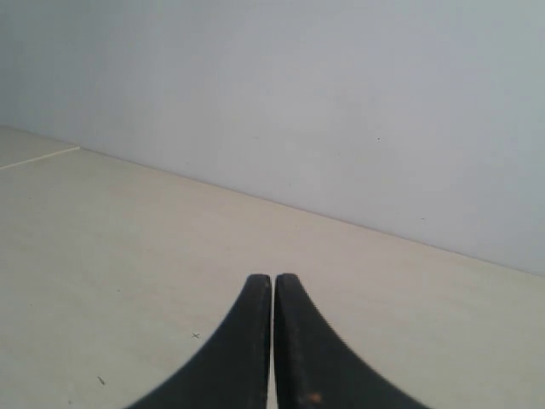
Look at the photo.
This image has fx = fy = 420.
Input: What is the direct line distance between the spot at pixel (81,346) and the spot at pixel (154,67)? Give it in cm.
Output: 53.1
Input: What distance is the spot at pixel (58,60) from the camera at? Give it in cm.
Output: 89.3
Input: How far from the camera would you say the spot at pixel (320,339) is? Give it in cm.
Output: 8.2
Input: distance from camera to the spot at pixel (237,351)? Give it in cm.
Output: 7.8
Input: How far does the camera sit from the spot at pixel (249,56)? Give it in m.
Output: 0.710
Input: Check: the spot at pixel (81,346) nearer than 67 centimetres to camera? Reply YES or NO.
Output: YES.
